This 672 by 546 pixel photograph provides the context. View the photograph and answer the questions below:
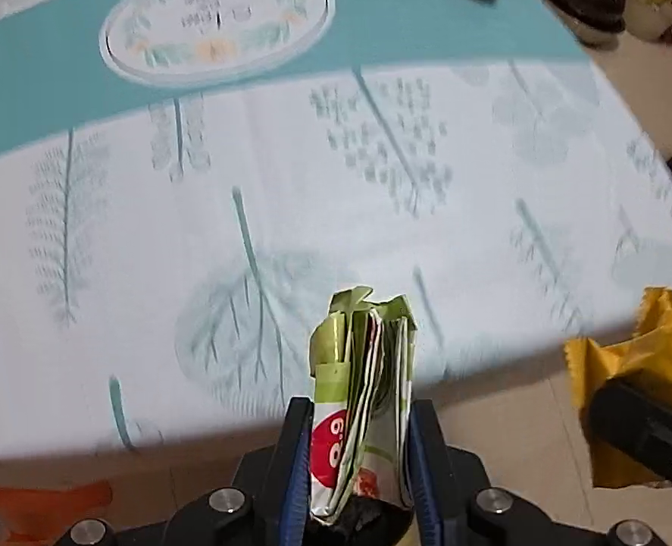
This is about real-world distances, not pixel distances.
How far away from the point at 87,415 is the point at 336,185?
19.1 centimetres

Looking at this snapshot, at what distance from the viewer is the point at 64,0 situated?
368 mm

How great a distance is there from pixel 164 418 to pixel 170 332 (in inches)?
1.76

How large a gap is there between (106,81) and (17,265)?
15.7cm

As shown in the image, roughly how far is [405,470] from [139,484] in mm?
860

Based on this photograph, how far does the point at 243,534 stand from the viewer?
0.070 metres

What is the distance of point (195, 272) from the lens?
248mm

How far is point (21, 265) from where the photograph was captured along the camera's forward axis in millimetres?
244

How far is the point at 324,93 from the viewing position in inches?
12.16

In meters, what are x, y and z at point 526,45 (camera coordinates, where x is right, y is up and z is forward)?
(0.163, 0.202, 0.355)

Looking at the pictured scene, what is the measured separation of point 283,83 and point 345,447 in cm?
27.0

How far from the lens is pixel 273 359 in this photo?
231 millimetres

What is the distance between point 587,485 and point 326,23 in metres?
0.938

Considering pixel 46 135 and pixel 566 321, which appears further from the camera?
pixel 46 135

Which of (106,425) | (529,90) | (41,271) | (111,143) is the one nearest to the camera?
(106,425)

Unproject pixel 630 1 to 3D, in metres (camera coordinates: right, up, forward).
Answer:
(1.268, 1.233, 1.516)

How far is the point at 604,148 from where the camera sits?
1.013 ft

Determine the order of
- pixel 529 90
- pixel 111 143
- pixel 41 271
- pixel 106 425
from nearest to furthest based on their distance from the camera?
pixel 106 425 → pixel 41 271 → pixel 111 143 → pixel 529 90

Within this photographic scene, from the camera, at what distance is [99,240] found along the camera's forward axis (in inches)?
9.98

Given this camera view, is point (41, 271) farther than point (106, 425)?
Yes

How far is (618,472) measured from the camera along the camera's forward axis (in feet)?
0.436

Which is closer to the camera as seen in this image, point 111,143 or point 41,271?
point 41,271

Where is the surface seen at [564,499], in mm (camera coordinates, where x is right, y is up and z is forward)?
(454, -452, 782)
